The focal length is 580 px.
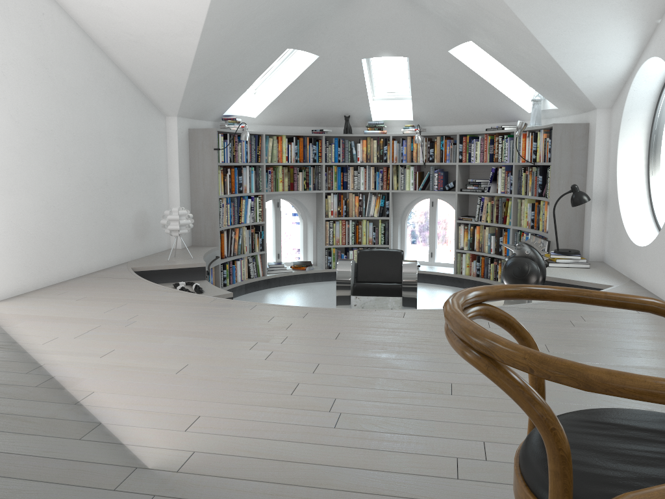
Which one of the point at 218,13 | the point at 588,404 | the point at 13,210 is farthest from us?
the point at 218,13

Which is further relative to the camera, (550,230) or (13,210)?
(550,230)

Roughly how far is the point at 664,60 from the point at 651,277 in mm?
1587

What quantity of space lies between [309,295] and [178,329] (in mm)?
3977

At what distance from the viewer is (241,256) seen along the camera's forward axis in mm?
7209

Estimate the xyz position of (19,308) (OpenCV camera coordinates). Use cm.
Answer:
(-210, 51, 385)

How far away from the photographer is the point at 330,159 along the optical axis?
26.2ft

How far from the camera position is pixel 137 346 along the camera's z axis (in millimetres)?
3043

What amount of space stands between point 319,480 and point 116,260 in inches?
168

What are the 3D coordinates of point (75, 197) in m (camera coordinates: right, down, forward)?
(-2.17, -0.30, 4.87)

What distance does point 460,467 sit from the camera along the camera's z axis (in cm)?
183

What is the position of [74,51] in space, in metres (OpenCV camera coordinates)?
(-2.15, -1.51, 4.80)

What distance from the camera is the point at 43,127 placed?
4466 mm

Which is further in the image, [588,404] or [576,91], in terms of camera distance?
[576,91]

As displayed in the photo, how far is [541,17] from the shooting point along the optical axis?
4.31 metres

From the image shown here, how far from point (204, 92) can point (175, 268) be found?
196cm

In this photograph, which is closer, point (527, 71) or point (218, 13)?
point (218, 13)

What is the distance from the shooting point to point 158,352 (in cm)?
295

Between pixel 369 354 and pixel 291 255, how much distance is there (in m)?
25.0

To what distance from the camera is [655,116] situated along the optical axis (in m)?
5.06

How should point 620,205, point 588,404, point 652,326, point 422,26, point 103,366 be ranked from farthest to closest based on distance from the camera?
point 422,26 > point 620,205 > point 652,326 > point 103,366 > point 588,404

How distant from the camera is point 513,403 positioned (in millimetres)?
2313

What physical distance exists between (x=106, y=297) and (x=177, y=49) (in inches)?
90.9
